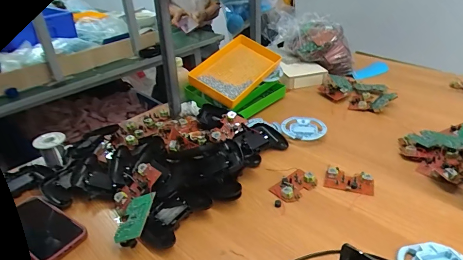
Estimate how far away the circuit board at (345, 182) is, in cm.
64.5
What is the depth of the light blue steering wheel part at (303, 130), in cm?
80.5
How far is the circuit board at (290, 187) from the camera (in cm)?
64.0
